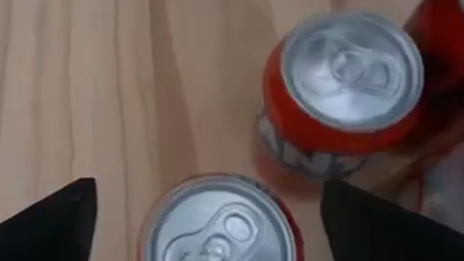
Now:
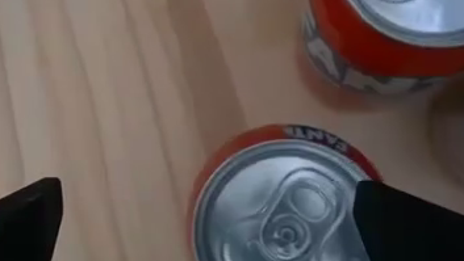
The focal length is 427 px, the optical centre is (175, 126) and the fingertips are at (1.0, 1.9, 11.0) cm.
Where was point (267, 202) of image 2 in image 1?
[206, 224]
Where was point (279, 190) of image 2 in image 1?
[216, 216]
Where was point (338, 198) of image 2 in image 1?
[260, 228]
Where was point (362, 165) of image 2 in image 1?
[282, 208]
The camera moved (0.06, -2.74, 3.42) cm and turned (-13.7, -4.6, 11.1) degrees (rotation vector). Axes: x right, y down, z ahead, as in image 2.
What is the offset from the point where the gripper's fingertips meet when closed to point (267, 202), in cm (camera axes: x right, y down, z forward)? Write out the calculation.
Match in image 1: (206, 224)
Lens distortion: small
Corrected for the turn = (206, 224) rotated by (13.7, 4.6, -11.1) degrees = (248, 110)
Parallax in y = 110 - 202 = -92 px
Pixels from centre = 110 - 126 = -16 px
Depth = (focal length * move down - pixels from centre * move ahead) / parallax = (427 * (-2.74) - (-16) * 3.42) / (-92) = (-1169.98 - (-54.72)) / (-92) = -1115.26 / (-92) = 12.1 cm
Right of the camera = (x - centre x) * depth / focal length = (267 - 175) * 12.1 / 427 = 2.6 cm
Down from the camera = (y - centre y) * depth / focal length = (202 - 126) * 12.1 / 427 = 2.2 cm
From the fingertips = (right, down, depth) - fingertips = (2.6, 2.2, 12.1) - (1.0, 1.9, 11.0) = (1.6, 0.3, 1.1) cm
Between the fingers? maybe
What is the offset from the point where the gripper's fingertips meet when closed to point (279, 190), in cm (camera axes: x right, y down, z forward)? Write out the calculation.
Match in image 1: (216, 216)
Lens distortion: small
Corrected for the turn = (216, 216) rotated by (13.7, 4.6, -11.1) degrees = (256, 101)
Parallax in y = 101 - 190 = -89 px
Pixels from centre = 101 - 126 = -25 px
Depth = (focal length * move down - pixels from centre * move ahead) / parallax = (427 * (-2.74) - (-25) * 3.42) / (-89) = (-1169.98 - (-85.5)) / (-89) = -1084.48 / (-89) = 12.2 cm
Right of the camera = (x - centre x) * depth / focal length = (279 - 175) * 12.2 / 427 = 3.0 cm
Down from the camera = (y - centre y) * depth / focal length = (190 - 126) * 12.2 / 427 = 1.8 cm
From the fingertips = (right, down, depth) - fingertips = (3.0, 1.8, 12.2) - (1.0, 1.9, 11.0) = (2.0, -0.1, 1.2) cm
Between the fingers? maybe
